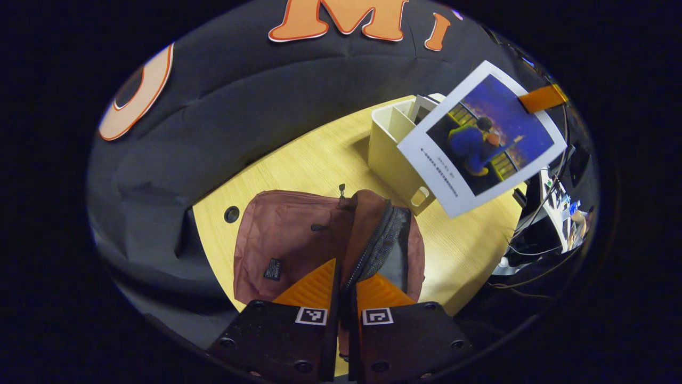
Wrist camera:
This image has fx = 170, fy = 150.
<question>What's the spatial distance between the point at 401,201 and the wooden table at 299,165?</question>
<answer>314 mm</answer>
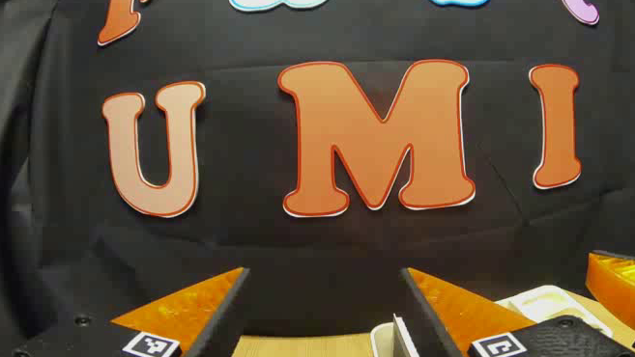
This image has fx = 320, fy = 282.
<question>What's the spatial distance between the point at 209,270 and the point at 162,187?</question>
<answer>224 mm</answer>
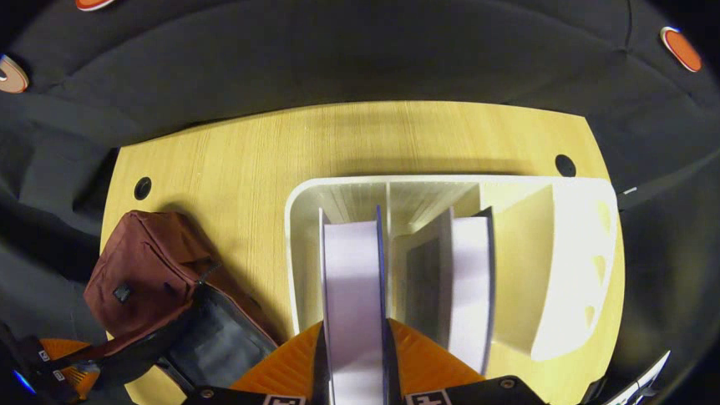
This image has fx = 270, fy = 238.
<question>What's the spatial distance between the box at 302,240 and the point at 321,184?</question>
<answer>67 mm</answer>
